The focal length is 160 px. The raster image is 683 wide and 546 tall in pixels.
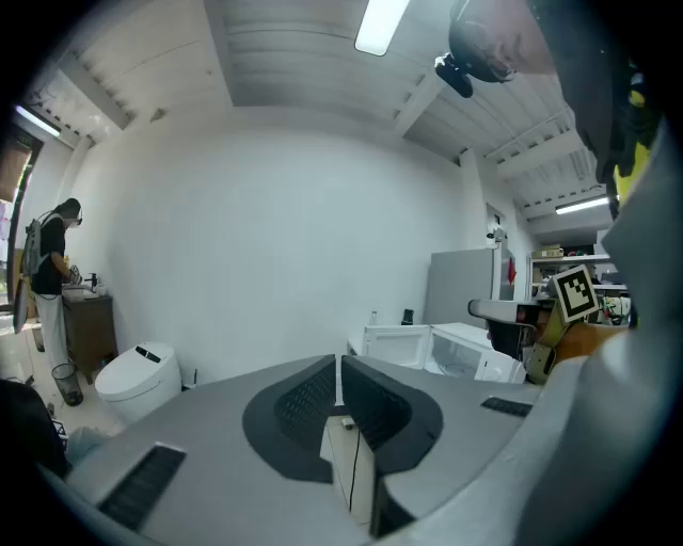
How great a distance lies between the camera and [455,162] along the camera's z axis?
4.928 ft

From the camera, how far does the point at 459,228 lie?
4.860 ft

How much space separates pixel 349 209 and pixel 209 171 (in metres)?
1.141

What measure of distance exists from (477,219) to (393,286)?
1248 millimetres

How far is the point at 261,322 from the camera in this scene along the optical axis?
3.425 ft

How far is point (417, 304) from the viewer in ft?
4.436

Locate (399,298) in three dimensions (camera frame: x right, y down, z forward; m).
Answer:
(0.483, 0.202, 1.302)

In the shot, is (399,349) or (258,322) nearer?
(399,349)

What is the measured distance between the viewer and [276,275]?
1.066m

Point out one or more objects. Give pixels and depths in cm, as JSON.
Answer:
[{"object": "open microwave", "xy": [438, 351], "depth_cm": 76.3}]

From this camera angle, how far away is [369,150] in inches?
47.92

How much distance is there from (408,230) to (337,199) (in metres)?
0.652

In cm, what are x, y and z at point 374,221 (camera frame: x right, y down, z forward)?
(25.4, -42.1, 123.3)

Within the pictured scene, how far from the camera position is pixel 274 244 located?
1.057m

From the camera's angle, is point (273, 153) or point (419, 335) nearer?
point (419, 335)

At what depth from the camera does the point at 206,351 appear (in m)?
0.935

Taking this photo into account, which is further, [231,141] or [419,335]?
[231,141]

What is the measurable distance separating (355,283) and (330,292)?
20.6cm
